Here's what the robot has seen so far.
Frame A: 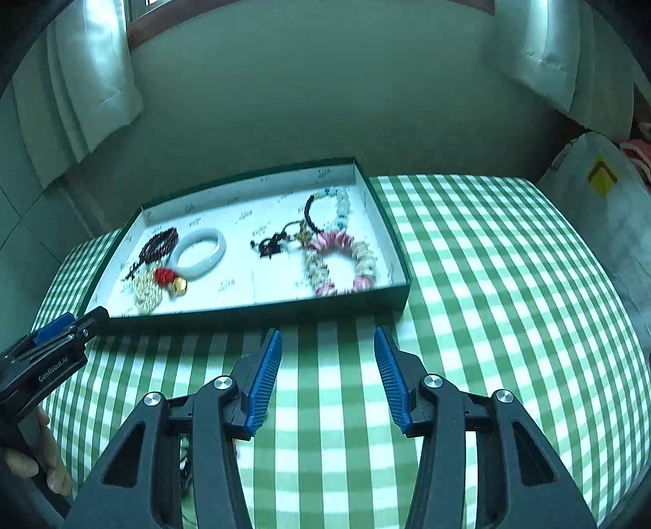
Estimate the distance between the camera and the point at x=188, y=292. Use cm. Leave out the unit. 21.0
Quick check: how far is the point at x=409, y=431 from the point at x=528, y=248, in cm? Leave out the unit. 26.2
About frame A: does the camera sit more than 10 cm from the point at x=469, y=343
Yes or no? yes
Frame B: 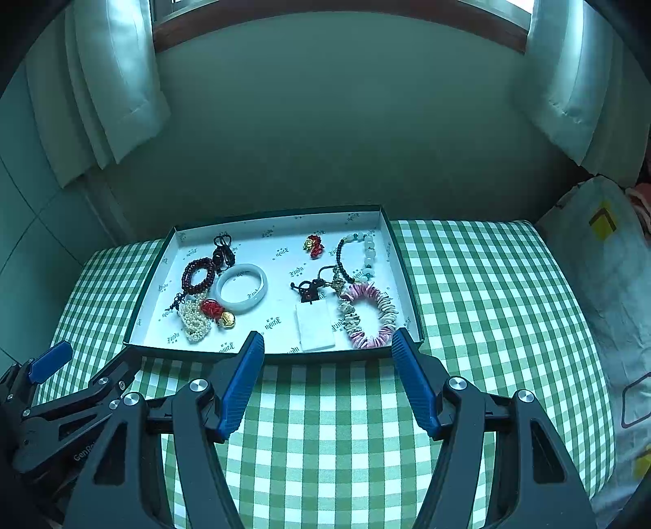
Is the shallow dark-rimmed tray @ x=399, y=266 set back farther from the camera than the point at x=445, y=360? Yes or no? yes
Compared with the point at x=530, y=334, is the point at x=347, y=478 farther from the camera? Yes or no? no
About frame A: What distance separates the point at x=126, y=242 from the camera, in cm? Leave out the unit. 25.6
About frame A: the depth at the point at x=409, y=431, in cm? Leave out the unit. 6.2
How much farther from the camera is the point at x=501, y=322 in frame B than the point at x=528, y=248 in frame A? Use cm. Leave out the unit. 3.4
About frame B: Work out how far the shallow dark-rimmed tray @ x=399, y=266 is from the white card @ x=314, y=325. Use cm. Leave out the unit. 11.7
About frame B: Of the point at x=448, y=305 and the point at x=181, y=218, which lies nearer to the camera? point at x=448, y=305
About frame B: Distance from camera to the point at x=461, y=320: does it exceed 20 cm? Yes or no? yes
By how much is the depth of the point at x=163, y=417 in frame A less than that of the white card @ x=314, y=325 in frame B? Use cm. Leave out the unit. 20.0
